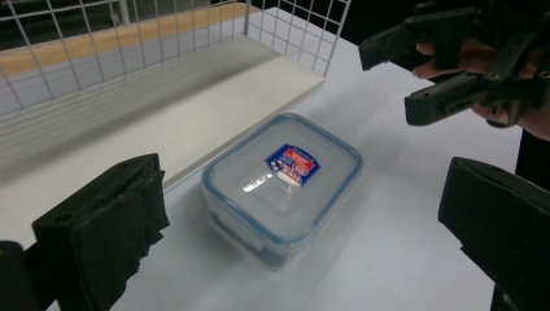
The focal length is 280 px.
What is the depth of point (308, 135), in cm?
25.5
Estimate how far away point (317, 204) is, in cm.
20.5
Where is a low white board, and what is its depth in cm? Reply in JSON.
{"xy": [162, 104], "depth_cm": 30.2}
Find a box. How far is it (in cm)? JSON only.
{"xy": [282, 184], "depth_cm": 21.0}
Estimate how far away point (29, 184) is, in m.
0.213
